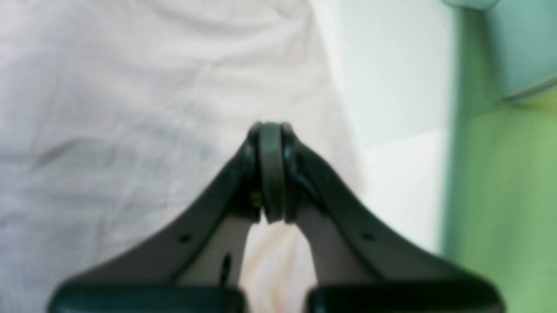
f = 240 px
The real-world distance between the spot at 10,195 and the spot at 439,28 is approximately 35.5 cm.
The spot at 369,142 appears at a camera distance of 19.4 cm.
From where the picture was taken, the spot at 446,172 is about 20.1 cm away.
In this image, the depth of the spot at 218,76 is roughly 18.2 cm.
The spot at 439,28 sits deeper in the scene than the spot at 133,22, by 4.1 cm.
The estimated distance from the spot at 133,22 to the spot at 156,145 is 9.6 cm.
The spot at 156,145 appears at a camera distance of 16.8 cm.
